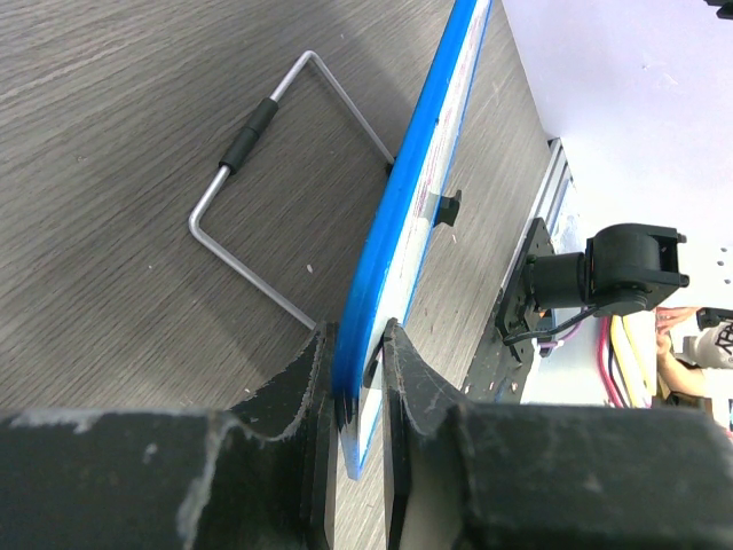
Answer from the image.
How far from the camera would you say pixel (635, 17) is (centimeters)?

Around 55.8 cm.

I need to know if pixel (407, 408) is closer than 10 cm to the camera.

Yes.

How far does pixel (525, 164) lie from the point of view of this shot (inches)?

Around 23.0 in.

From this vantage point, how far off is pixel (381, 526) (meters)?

Around 0.299 m.

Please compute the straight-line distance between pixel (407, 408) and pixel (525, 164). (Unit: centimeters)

Around 57.3 cm.

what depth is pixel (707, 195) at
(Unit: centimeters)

Around 67.0 cm.

